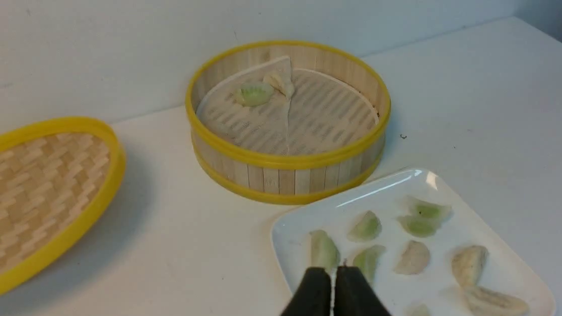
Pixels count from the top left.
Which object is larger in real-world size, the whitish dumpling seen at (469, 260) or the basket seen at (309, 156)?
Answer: The basket.
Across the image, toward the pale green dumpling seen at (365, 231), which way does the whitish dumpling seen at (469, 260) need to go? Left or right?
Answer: Left.
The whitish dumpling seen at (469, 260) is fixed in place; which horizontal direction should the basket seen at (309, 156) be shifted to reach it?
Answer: Right.
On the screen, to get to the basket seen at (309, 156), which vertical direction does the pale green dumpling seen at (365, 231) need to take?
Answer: Up.
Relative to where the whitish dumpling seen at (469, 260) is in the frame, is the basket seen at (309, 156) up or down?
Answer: Up.
